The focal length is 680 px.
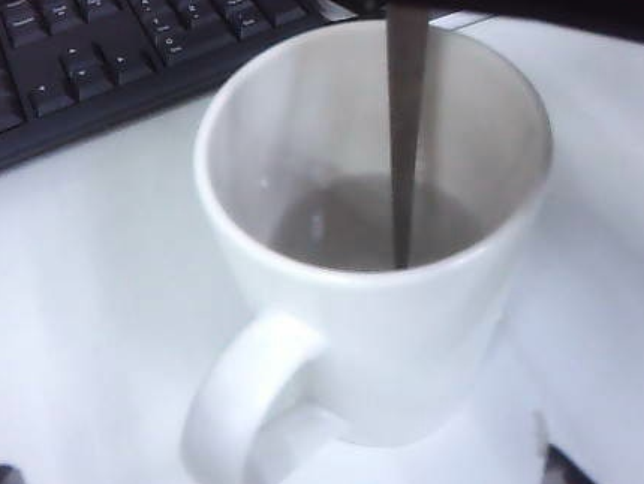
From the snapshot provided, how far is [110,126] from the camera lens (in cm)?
33.2

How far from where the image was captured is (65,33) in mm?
348

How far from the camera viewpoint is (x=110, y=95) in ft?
1.055

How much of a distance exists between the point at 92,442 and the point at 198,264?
7.9cm

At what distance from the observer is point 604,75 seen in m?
0.335

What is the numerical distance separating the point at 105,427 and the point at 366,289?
15.6cm

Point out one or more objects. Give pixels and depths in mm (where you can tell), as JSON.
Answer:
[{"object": "cup", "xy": [376, 279], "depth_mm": 137}, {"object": "spoon", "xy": [405, 131]}, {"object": "black keyboard", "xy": [3, 69], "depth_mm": 336}]

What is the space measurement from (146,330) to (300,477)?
0.086 meters

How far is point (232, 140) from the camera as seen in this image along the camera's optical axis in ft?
0.574

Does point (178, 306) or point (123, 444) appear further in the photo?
point (178, 306)

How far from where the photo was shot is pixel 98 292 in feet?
0.943

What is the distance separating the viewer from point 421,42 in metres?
0.149

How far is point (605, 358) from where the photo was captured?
0.822 feet

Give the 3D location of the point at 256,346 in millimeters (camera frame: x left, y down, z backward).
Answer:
(15, 24, -156)

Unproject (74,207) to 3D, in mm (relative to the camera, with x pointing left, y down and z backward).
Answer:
(113, -16, -314)

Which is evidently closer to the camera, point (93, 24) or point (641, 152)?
point (641, 152)

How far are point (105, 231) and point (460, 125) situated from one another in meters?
0.181
